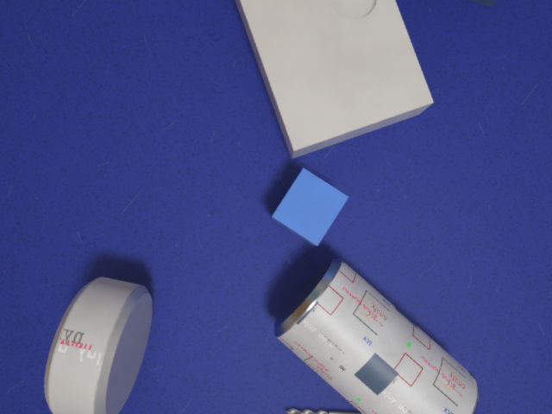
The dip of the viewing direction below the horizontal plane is 87°.
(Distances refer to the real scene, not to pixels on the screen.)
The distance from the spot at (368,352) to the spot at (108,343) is 14.8 cm.
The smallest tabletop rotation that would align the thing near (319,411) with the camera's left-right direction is 3°.
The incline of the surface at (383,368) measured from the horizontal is 1°.
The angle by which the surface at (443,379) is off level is 33°.
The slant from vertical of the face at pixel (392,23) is 90°.
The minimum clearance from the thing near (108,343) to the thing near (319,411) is 10.8 cm.
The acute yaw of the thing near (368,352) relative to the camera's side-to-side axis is 41°.
